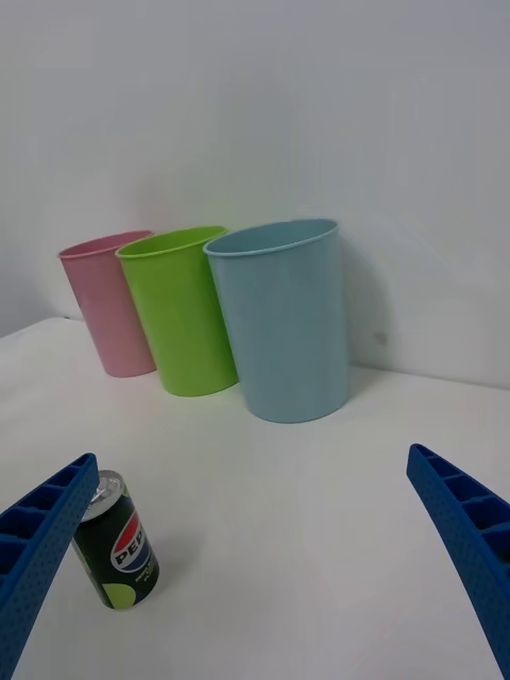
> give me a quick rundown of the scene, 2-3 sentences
Three bins in pink, green and light blue stand in a row on a white surface against a white wall. A dark Pepsi can stands in front of them on the left. Two blue gripper fingers show at the left and right edges.
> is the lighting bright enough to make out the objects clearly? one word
Yes
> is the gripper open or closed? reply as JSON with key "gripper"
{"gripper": "open"}
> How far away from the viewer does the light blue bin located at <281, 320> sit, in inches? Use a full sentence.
The z-distance from the camera to the light blue bin located at <281, 320> is 18.4 inches.
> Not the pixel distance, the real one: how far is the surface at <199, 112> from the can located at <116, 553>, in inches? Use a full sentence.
A straight line from the surface at <199, 112> to the can located at <116, 553> would be 22.3 inches long.
